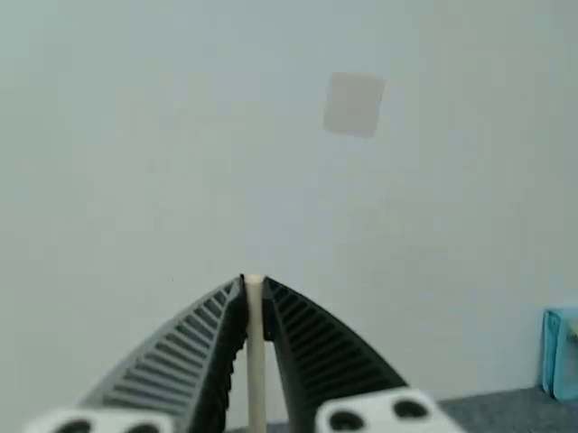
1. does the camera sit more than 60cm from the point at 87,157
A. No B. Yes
A.
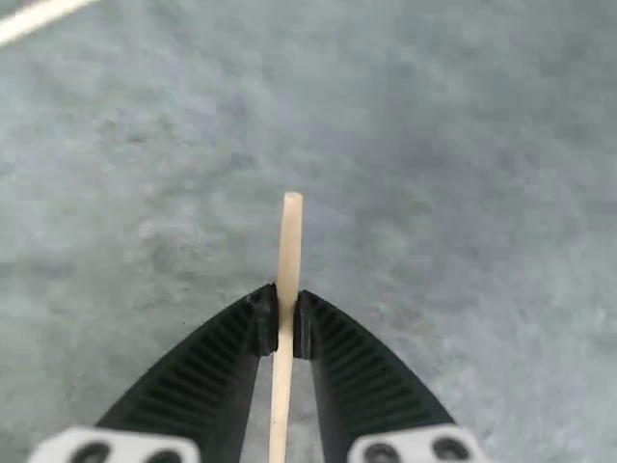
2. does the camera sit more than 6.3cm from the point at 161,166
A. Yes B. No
A.
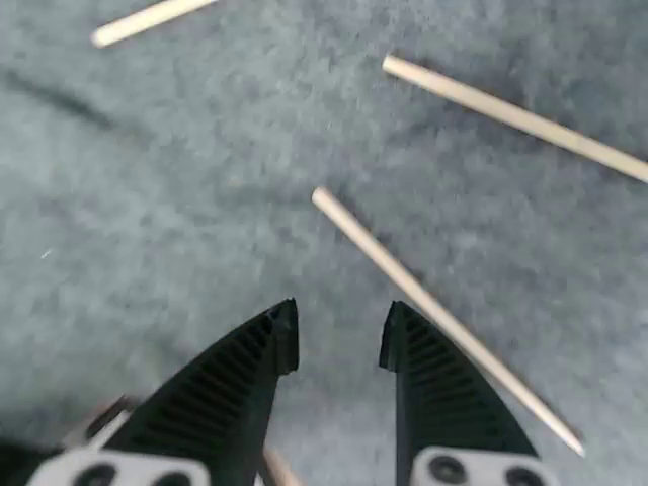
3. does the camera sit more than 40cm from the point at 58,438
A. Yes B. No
B.
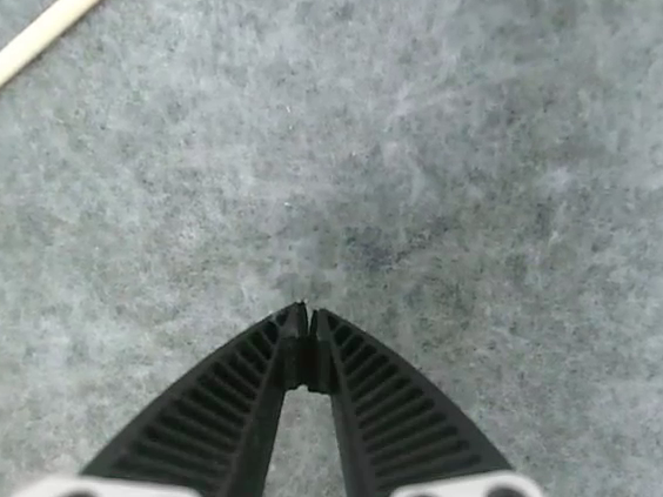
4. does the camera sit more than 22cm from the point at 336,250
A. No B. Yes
A.
